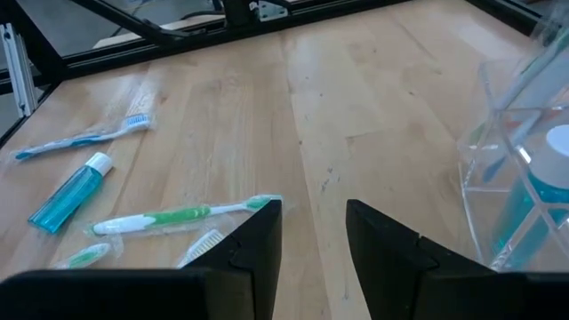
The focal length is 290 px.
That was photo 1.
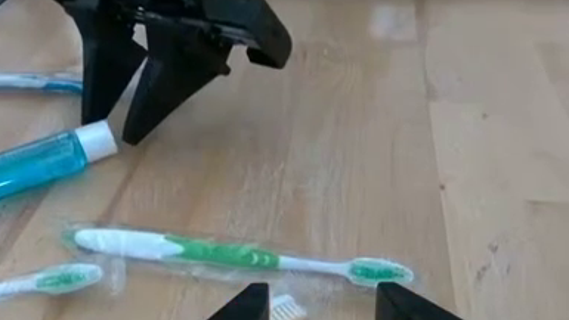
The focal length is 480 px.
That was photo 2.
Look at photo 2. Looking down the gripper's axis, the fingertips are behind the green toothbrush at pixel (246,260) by 12.3 cm.
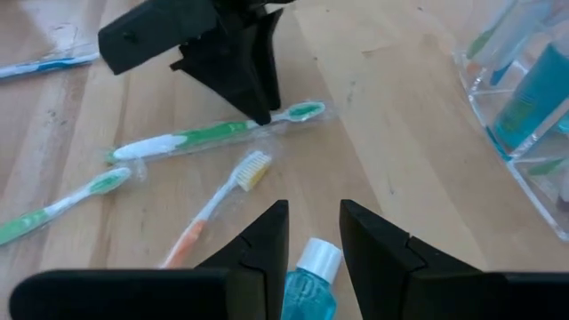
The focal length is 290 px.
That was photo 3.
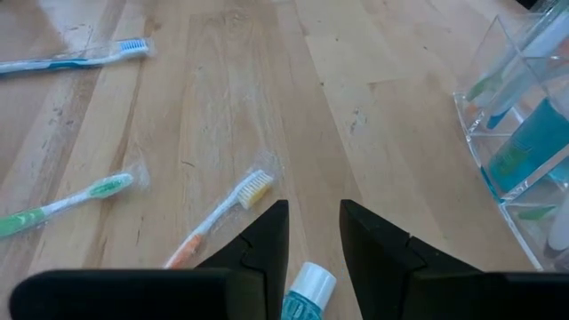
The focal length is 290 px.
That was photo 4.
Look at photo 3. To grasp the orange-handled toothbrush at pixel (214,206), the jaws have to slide left.
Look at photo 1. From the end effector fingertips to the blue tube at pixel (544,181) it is 11.1 cm.
